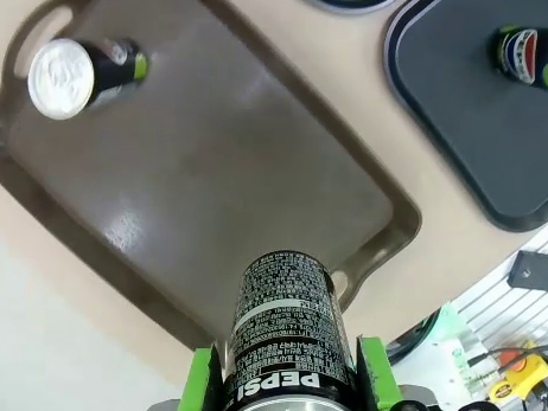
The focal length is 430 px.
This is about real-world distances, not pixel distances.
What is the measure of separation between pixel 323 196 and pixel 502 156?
0.603 feet

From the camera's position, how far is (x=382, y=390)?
0.357 feet

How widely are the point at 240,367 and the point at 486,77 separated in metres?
0.349

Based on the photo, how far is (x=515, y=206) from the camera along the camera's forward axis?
401 millimetres

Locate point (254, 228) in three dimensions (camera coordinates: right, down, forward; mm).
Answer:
(-19, 22, 420)

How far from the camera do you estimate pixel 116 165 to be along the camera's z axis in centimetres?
39.9

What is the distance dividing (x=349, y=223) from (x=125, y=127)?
0.234 m

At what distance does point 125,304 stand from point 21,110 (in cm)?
24.6

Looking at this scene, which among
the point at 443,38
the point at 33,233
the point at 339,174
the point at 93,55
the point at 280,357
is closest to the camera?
the point at 280,357

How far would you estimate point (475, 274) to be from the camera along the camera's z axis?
0.432 m

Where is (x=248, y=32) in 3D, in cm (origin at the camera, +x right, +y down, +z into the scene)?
(-2.1, -14.8, 34.6)

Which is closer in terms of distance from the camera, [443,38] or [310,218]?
[443,38]

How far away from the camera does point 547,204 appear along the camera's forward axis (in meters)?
0.396

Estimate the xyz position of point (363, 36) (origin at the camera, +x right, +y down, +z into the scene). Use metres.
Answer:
(0.077, -0.147, 0.347)

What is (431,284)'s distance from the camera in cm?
44.0

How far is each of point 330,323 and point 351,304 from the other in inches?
12.51

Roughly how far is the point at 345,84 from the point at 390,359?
17.22 inches

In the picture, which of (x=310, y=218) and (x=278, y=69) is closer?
(x=278, y=69)

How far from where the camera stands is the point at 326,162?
39.2 cm

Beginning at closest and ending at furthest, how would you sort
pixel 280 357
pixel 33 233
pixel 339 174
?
1. pixel 280 357
2. pixel 339 174
3. pixel 33 233

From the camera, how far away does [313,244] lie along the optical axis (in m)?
0.425

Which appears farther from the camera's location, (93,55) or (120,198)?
(120,198)

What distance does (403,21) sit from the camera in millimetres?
338
